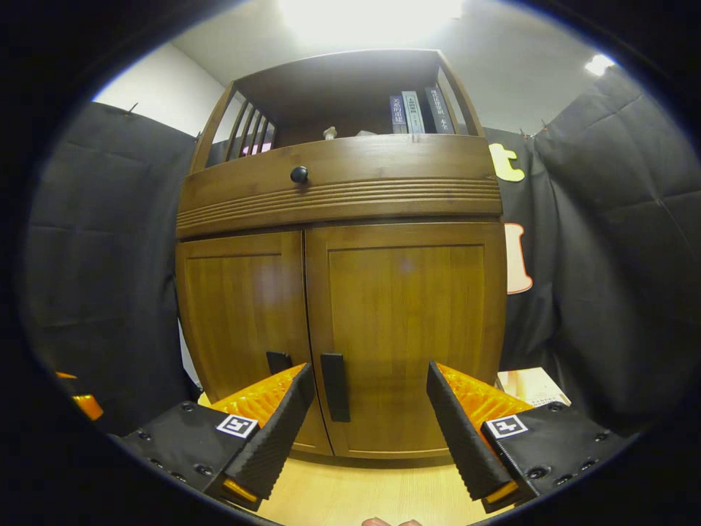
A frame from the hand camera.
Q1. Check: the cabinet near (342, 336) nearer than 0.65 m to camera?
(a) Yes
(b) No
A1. (a) Yes

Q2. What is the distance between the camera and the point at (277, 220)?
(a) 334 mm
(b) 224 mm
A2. (a) 334 mm

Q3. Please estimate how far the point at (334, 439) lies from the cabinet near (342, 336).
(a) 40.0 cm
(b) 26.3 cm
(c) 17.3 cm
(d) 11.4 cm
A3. (b) 26.3 cm

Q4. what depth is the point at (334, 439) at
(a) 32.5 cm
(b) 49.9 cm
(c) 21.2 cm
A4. (a) 32.5 cm

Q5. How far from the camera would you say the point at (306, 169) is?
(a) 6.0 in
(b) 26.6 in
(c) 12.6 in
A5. (c) 12.6 in

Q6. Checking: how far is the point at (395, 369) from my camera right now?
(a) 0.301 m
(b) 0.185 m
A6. (a) 0.301 m

